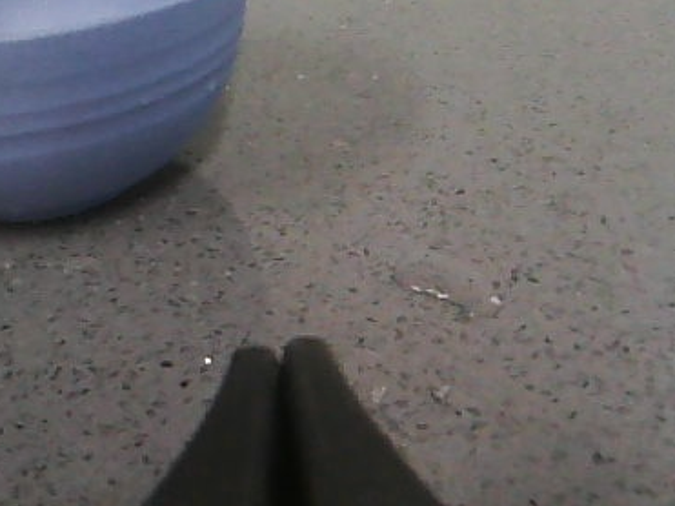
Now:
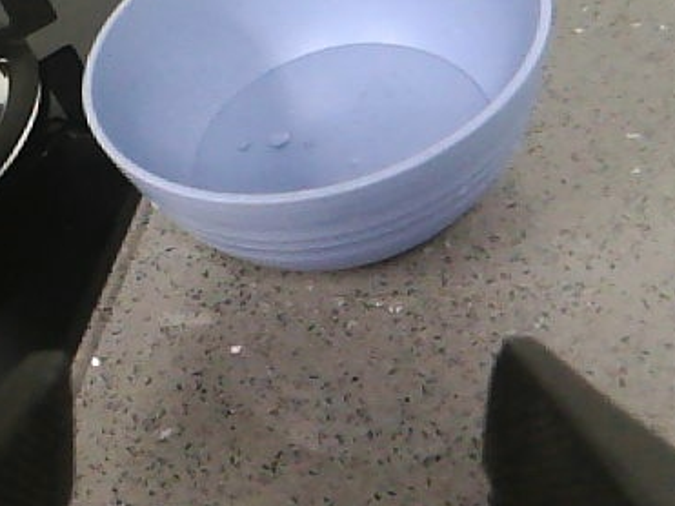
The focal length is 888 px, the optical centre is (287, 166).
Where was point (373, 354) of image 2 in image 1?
[34, 305]
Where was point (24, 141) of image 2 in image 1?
out of view
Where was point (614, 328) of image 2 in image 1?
[300, 278]
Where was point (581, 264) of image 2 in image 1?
[275, 231]
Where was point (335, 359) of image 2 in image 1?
out of view
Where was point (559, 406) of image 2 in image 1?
on the gripper
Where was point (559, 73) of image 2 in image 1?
[277, 102]
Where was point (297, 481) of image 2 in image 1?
out of view
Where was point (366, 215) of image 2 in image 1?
[29, 90]
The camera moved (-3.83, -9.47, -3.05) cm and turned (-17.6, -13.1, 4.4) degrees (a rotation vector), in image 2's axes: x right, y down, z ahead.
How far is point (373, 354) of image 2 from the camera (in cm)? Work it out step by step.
In image 1: (34, 305)
Lens distortion: small
Without the rotation = (34, 305) rotated by (17.6, 13.1, -4.4) degrees = (246, 40)
Disparity in y = 40 - 354 = -314 px
Pixels from centre = 40 - 166 = -126 px
Depth = (focal length * move down - pixels from centre * move ahead) / disparity = (888 * (-9.47) - (-126) * (-3.05)) / (-314) = (-8409.36 - 384.3) / (-314) = -8793.66 / (-314) = 28.0 cm
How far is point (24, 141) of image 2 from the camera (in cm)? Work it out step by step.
In image 1: out of view, so can't triangulate
Depth ~ 38.3 cm
